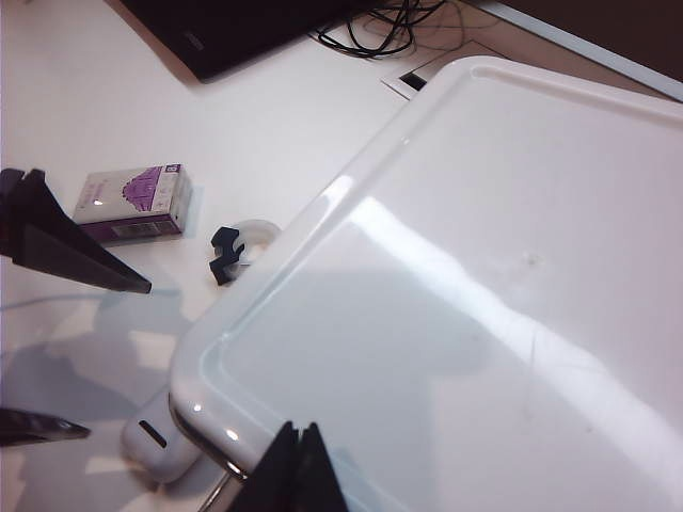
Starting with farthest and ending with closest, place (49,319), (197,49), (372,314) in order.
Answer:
1. (197,49)
2. (49,319)
3. (372,314)

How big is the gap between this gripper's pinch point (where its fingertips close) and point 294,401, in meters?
0.02

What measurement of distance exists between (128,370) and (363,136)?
25.5cm

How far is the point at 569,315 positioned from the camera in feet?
0.39

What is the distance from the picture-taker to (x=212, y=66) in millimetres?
489

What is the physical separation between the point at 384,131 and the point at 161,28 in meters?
0.48

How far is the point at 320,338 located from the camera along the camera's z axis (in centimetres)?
12.1

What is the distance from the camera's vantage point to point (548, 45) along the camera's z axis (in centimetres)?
46.5

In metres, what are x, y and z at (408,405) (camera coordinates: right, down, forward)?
(0.014, 0.034, 0.109)

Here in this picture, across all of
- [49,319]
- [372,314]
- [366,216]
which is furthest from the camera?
[49,319]

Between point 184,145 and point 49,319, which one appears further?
point 184,145

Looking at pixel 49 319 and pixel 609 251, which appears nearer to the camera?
pixel 609 251

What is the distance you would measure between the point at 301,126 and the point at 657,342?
1.203 ft

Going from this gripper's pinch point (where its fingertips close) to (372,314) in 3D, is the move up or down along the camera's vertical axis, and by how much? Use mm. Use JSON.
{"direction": "up", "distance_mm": 22}

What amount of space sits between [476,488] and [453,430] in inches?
0.46

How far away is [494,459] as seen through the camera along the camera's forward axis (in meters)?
0.10

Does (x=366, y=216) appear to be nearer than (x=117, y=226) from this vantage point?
Yes

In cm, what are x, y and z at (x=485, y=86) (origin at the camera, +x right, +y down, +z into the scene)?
(5.1, -6.2, 18.2)

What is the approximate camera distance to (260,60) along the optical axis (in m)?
0.51

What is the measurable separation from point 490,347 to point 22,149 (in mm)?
503

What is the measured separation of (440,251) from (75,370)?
0.27m

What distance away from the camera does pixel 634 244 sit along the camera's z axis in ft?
0.43

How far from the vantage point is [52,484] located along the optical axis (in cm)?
26.6

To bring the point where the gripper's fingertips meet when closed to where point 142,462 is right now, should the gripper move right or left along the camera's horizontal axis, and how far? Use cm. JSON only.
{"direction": "left", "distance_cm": 9.6}

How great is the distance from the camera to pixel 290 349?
121 millimetres

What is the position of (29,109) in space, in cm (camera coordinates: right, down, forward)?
(-33.2, -15.1, 50.7)

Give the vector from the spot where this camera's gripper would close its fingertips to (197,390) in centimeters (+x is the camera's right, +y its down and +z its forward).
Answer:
(-2.7, -0.4, 2.2)
